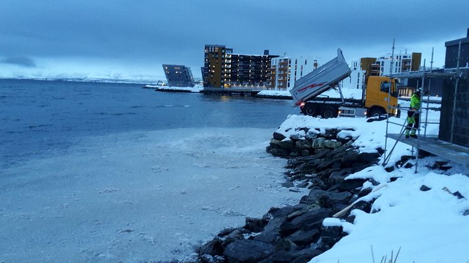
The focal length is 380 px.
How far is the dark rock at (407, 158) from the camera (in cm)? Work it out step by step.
Endpoints: (400, 158), (415, 158)
Physical span: about 36.6 cm
Span in the image = 415 - 400 = 15 px
Distance from the camera = focal length * physical span / span in the image = 380 * 36.6 / 15 = 927.2 cm
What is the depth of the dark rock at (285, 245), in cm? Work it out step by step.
Endpoints: (276, 245), (297, 246)
Physical span: about 37.7 cm
Span in the image = sqrt((297 - 276)^2 + (246 - 245)^2) = 21 px
Distance from the camera = focal length * physical span / span in the image = 380 * 37.7 / 21 = 682.2 cm
